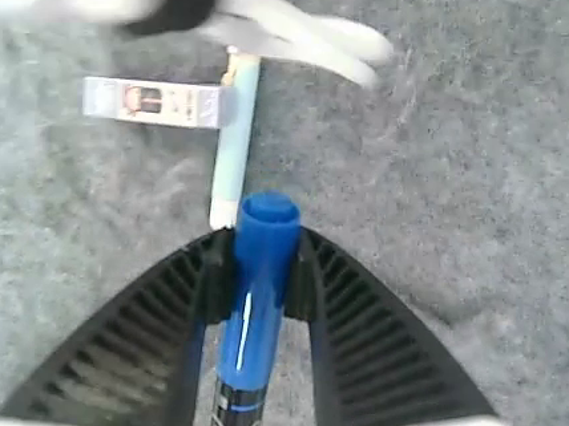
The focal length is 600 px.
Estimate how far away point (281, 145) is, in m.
0.254
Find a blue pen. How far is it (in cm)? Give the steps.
Position in the image: (267, 235)
Edge pixels: (225, 327), (278, 335)
Apparent span = √((278 − 225)² + (335 − 327)²) = 54 px
Physical span ≈ 1.2 cm
Depth = focal length × physical span ÷ apparent span = 600 × 1.2 ÷ 54 = 13.3 cm
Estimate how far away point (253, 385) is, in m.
0.131
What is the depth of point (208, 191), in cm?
26.1
